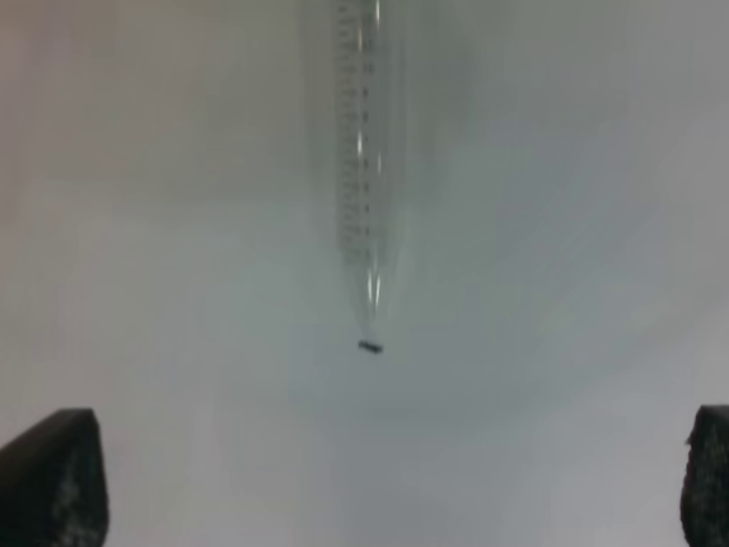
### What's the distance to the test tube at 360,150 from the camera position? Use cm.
23.0

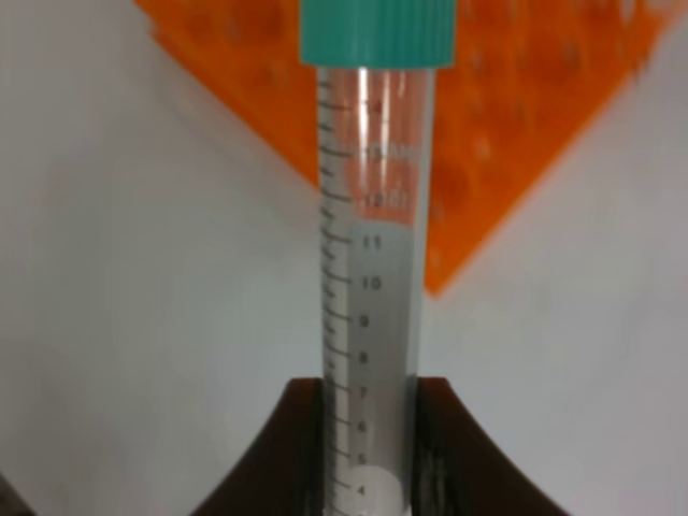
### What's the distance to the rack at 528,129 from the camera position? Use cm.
29.3

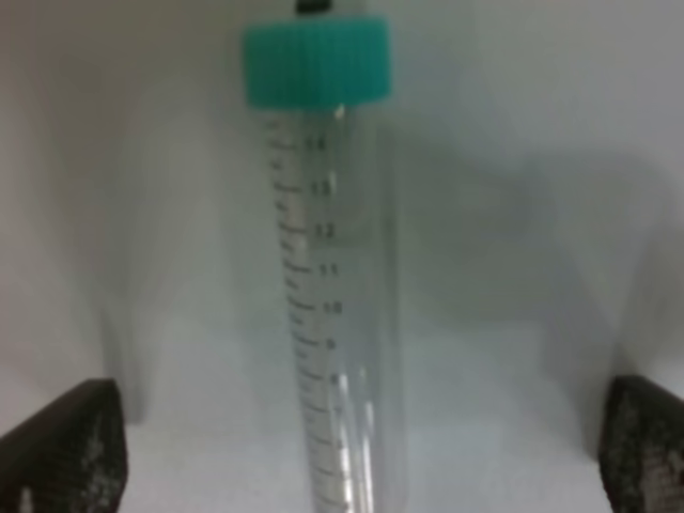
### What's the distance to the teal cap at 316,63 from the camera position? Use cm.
9.0

